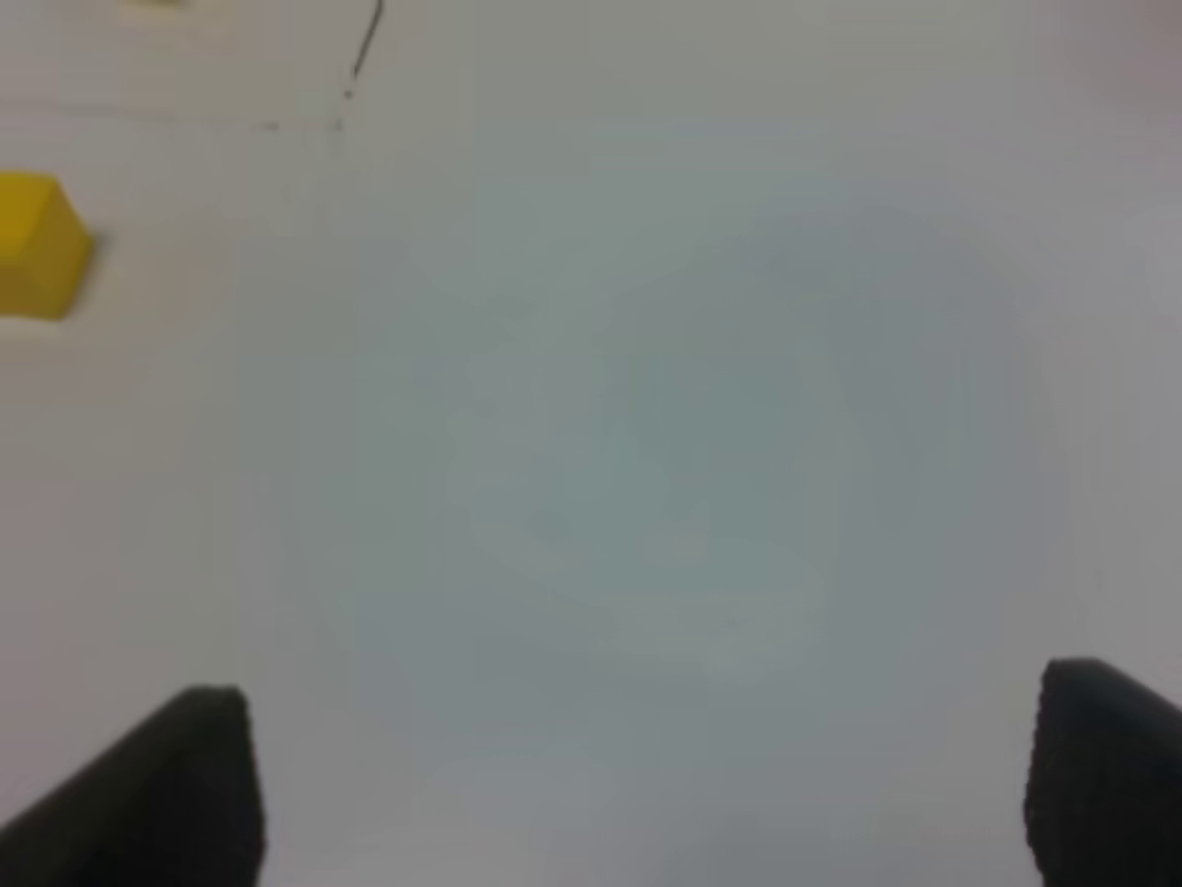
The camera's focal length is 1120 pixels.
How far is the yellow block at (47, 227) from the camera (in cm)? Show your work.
Actual size ≈ 5.3 cm
Edges: (47, 174), (47, 320)
Size in the image = 320 − 174 = 146 px
Distance = focal length × actual size ÷ size in the image = 1120 × 5.3 ÷ 146 = 40.7 cm
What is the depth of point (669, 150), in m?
0.49
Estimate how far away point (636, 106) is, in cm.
50.6
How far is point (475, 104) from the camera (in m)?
0.50
